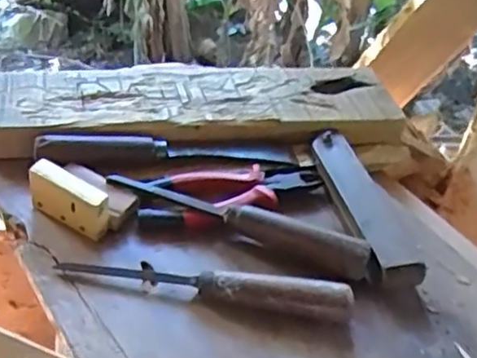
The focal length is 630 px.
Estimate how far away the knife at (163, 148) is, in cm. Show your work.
Edges: (34, 147), (293, 153)
Real span parallel to the image plane ≈ 26.3 cm
Span in pixels = sqrt((293 - 34)^2 + (153 - 147)^2) = 259 px
Depth = focal length * real span / span in pixels = 630 * 26.3 / 259 = 64.0 cm
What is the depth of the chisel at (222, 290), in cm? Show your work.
Edges: (54, 265), (354, 303)
Real span parallel to the image plane ≈ 24.4 cm
Span in pixels = sqrt((354 - 54)^2 + (303 - 265)^2) = 302 px
Depth = focal length * real span / span in pixels = 630 * 24.4 / 302 = 50.9 cm
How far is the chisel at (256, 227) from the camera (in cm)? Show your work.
Edges: (107, 181), (367, 263)
Real span parallel to the image plane ≈ 24.6 cm
Span in pixels = sqrt((367 - 107)^2 + (263 - 181)^2) = 273 px
Depth = focal length * real span / span in pixels = 630 * 24.6 / 273 = 56.8 cm
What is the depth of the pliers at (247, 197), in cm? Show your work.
Edges: (140, 226), (321, 181)
Real span parallel to the image plane ≈ 18.0 cm
Span in pixels = sqrt((321 - 140)^2 + (226 - 181)^2) = 187 px
Depth = focal length * real span / span in pixels = 630 * 18.0 / 187 = 60.6 cm
